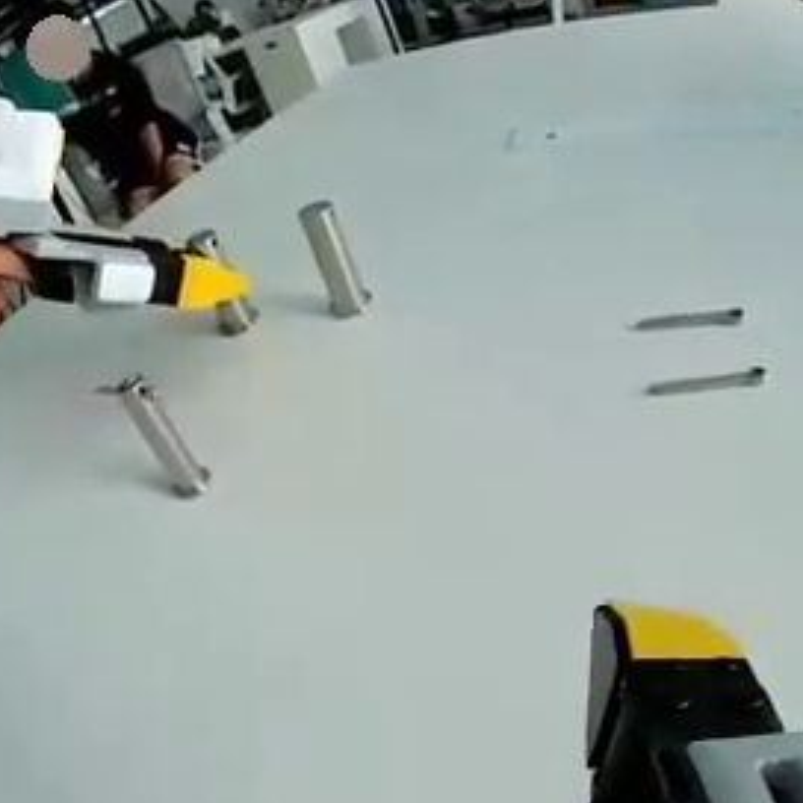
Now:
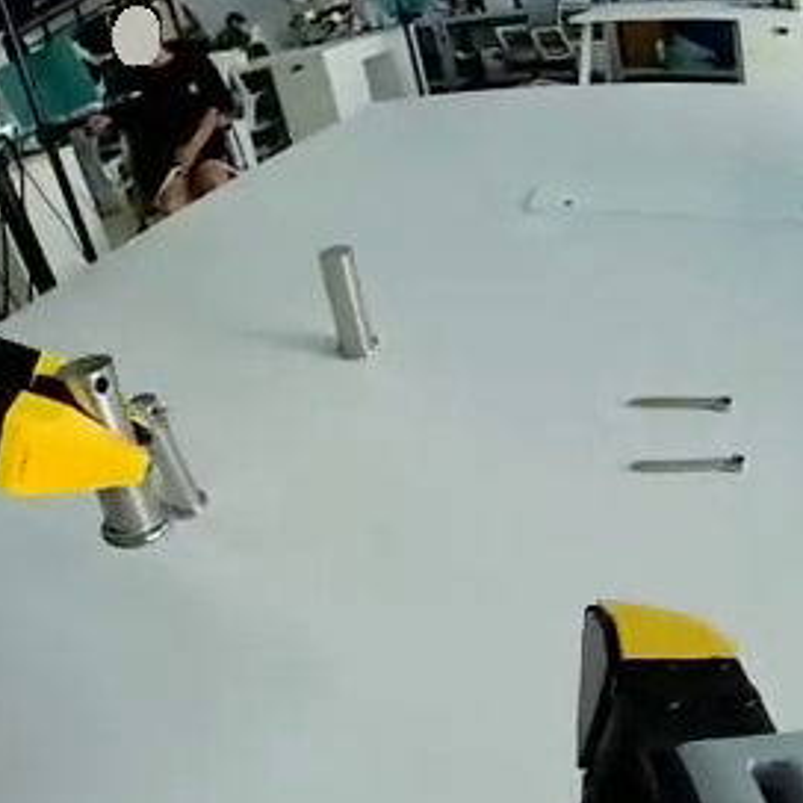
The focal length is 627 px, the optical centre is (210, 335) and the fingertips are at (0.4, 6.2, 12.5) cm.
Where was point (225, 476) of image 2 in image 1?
[225, 453]
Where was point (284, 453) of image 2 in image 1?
[282, 419]
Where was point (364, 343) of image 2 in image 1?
[357, 300]
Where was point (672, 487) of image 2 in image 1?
[688, 409]
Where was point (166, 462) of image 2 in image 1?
[162, 441]
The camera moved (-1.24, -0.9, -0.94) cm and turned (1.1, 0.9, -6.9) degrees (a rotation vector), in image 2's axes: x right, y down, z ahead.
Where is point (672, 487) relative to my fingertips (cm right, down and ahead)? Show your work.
Match in image 1: (688, 409)
Lens distortion: too large to triangulate
Depth by eye ≈ 19.4 cm
Right of the camera ≈ 18.4 cm
Down from the camera ≈ 6.0 cm
From the fingertips = (right, down, depth) − fingertips = (18.4, 6.0, 19.4) − (0.4, 6.2, 12.5) = (18.0, -0.2, 6.9) cm
Would closing now pinch that exact spot? no
